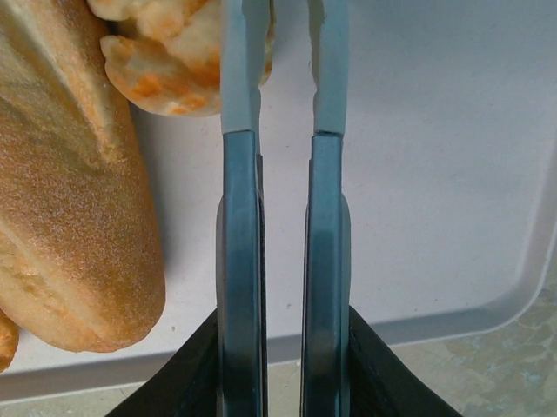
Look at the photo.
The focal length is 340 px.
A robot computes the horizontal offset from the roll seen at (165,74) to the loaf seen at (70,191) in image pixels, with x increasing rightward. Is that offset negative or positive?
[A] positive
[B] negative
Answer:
[B]
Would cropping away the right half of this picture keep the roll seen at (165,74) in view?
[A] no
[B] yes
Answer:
[B]
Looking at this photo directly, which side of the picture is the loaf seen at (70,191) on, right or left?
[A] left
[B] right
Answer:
[A]
